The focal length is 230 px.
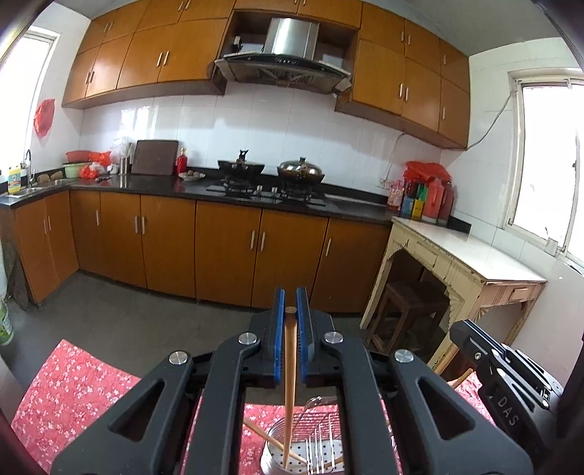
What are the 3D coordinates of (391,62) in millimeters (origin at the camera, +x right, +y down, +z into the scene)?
(718, -1254, 1128)

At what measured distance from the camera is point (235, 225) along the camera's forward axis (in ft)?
4.081

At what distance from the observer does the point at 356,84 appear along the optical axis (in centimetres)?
119.1

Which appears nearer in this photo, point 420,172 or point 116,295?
point 116,295

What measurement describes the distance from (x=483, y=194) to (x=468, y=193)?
0.172m

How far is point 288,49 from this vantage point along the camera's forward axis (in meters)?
1.124

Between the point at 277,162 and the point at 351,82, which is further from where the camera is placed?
the point at 277,162

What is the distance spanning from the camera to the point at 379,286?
1350 millimetres

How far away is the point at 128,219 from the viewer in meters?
1.165

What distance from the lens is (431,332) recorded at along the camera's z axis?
114.0 cm

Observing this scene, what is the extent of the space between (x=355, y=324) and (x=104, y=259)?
192.3 centimetres

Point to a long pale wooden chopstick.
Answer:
[289, 386]

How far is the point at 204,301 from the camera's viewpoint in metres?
1.457

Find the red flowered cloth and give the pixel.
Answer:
(73, 386)

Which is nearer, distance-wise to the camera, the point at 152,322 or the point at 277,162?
the point at 152,322

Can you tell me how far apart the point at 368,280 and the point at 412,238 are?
20.27 inches

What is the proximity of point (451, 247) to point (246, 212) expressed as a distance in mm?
1055

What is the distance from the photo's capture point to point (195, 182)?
1446 millimetres

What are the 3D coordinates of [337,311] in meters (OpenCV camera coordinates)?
(0.327, 0.526, 1.539)

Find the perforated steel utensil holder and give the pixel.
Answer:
(271, 453)
